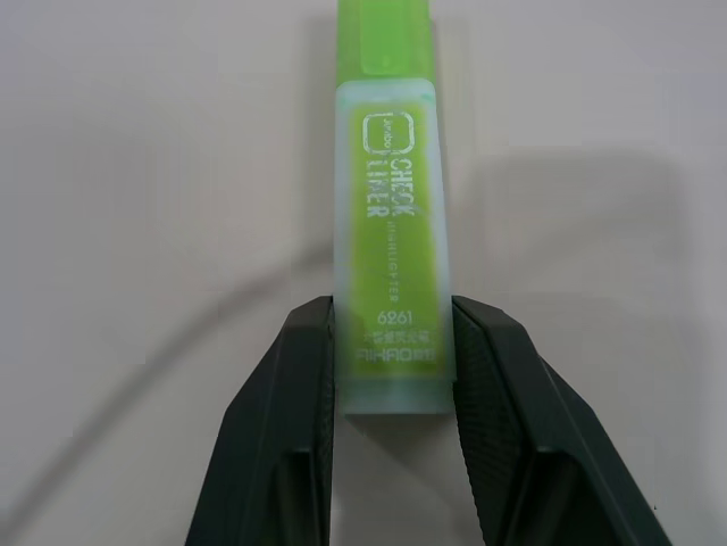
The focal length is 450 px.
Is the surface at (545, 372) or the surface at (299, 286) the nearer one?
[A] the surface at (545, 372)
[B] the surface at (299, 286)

[A] the surface at (545, 372)

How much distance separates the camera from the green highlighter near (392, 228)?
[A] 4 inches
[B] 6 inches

[A] 4 inches

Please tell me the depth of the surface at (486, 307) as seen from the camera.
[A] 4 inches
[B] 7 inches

[A] 4 inches

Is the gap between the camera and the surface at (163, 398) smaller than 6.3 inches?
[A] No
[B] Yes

[B] Yes

